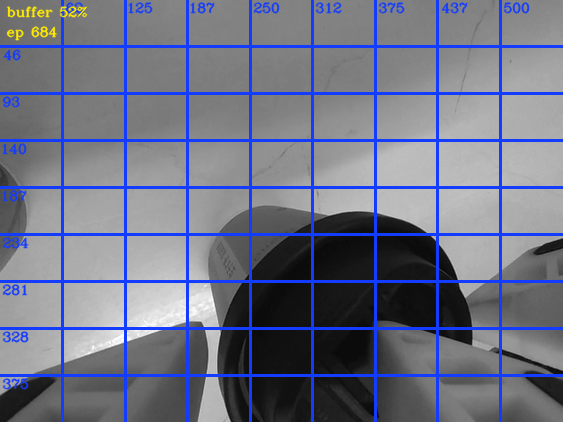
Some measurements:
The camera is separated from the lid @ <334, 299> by 9 centimeters.
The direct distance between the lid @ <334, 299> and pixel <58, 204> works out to 15 centimeters.
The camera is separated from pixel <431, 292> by 10 centimeters.
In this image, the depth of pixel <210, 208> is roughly 20 centimeters.
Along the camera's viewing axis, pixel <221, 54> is 18 centimeters out.
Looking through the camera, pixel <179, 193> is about 19 centimeters away.
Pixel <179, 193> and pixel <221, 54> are 8 centimeters apart.
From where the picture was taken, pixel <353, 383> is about 9 centimeters away.
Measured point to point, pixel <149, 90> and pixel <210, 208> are 7 centimeters apart.
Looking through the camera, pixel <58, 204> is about 17 centimeters away.
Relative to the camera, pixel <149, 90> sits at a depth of 17 centimeters.
